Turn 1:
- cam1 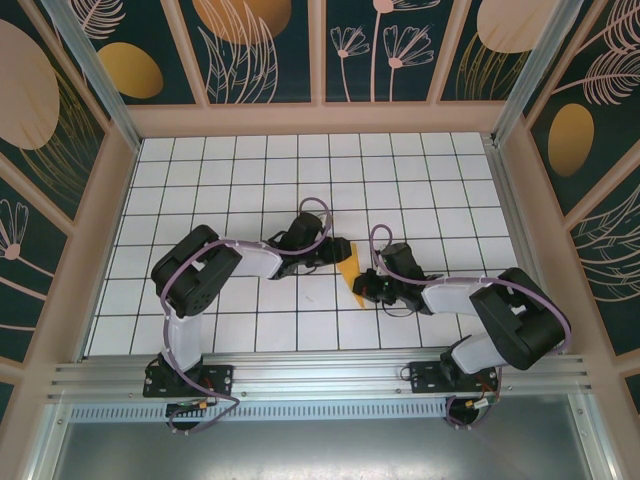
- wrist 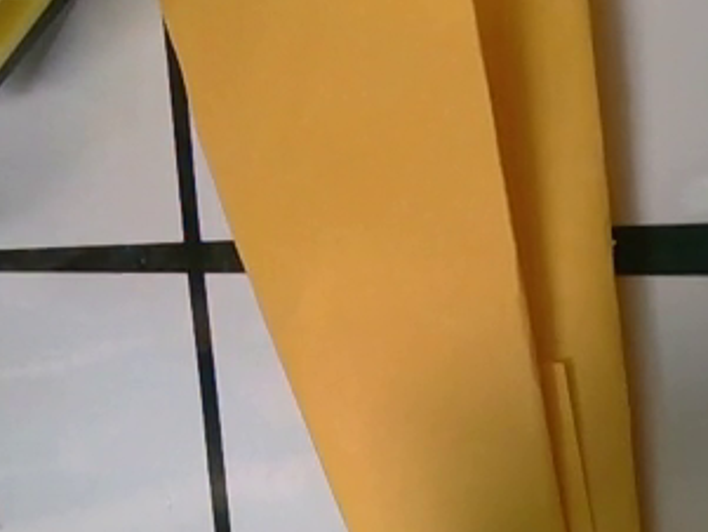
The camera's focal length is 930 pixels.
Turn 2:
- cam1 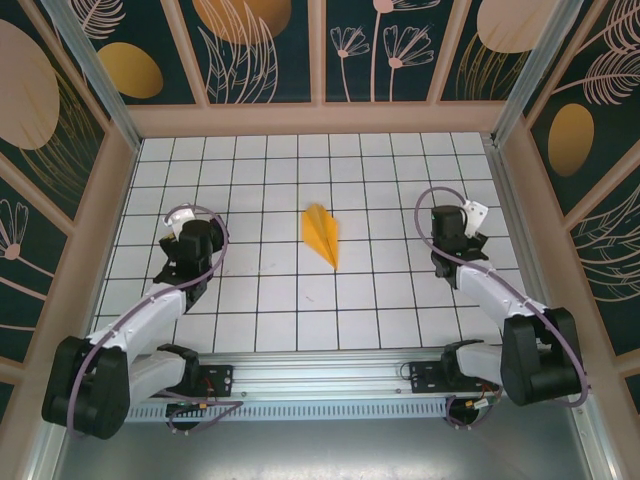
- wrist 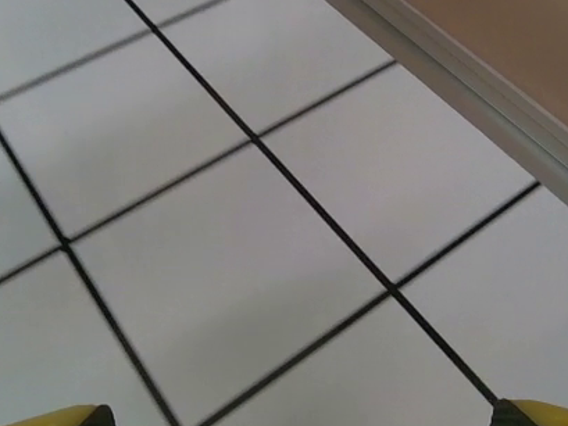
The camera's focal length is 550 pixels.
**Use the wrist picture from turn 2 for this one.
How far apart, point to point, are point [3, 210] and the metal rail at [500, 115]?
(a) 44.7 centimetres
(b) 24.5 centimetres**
b

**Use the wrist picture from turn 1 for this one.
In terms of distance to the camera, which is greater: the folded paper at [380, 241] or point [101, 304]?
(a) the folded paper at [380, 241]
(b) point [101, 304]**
b

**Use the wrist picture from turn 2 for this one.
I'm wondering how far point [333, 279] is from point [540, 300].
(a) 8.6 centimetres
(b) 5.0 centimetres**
a

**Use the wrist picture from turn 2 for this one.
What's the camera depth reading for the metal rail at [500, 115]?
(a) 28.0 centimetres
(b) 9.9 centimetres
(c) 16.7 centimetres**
a

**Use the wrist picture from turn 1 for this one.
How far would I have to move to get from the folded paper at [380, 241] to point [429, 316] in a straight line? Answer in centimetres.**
0.9 centimetres

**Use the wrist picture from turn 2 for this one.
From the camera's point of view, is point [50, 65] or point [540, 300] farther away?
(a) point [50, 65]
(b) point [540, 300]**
a

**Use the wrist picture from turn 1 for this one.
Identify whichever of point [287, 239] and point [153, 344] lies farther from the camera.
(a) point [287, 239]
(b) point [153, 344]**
b

